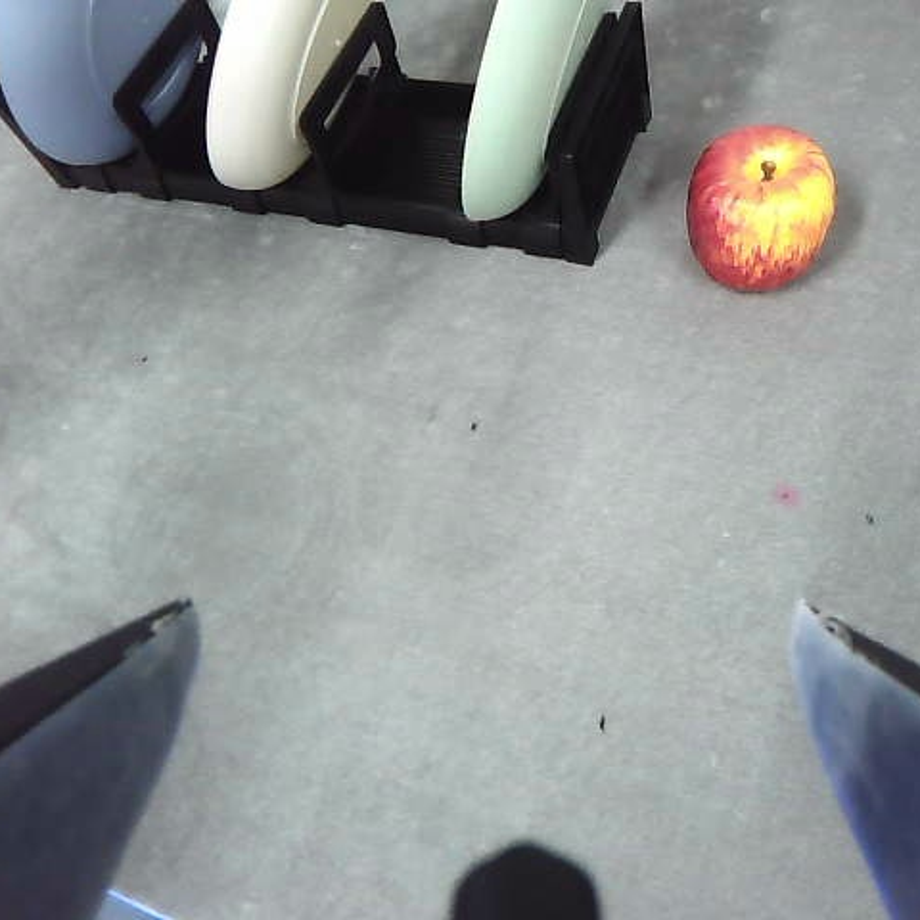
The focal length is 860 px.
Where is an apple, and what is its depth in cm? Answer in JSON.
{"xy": [763, 209], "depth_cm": 40.1}
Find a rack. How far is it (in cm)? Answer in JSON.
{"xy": [405, 165], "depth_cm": 54.3}
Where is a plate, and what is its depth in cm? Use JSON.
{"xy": [269, 85], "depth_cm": 42.0}
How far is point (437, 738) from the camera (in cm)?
37.6
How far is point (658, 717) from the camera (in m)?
0.362
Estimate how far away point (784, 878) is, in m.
0.325
